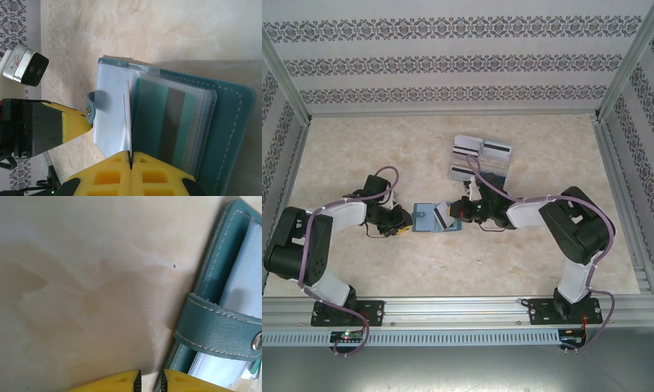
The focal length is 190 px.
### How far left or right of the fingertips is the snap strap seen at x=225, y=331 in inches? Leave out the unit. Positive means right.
+1.2

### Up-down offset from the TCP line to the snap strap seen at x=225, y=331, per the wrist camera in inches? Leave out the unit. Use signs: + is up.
+1.1

